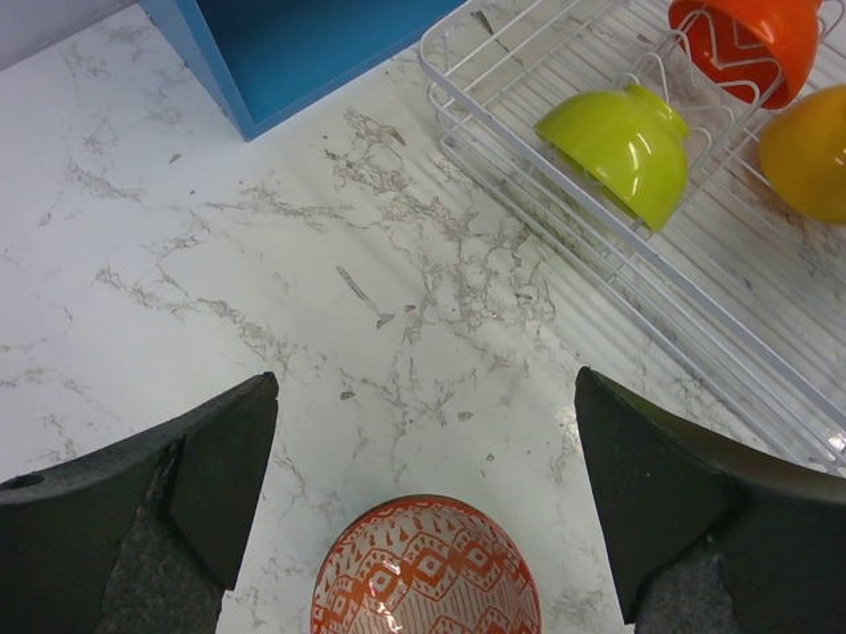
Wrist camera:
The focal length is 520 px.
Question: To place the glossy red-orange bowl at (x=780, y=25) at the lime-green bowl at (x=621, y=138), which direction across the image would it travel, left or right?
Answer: Left.

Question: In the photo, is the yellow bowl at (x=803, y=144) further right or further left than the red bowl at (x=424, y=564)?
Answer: Right.

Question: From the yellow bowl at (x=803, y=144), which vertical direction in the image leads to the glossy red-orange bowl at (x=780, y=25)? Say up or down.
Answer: Up.

